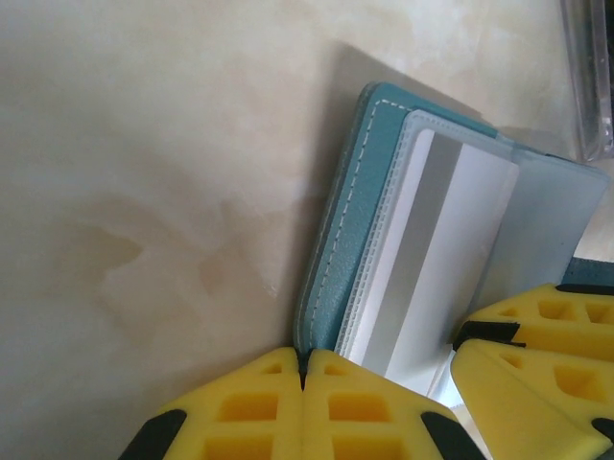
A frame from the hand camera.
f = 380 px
So how far away from us is the spot at (x=488, y=76) in this picture? Answer: 4.4 in
Distance from camera to the spot at (x=257, y=323): does it exceed 6 in? Reply YES or NO. Answer: NO
Depth comparison between the spot at (x=474, y=298) and the spot at (x=321, y=316): which is farther? Answer: the spot at (x=474, y=298)
How far into the scene is the spot at (x=427, y=257), counting from the camera? Answer: 4.1 in
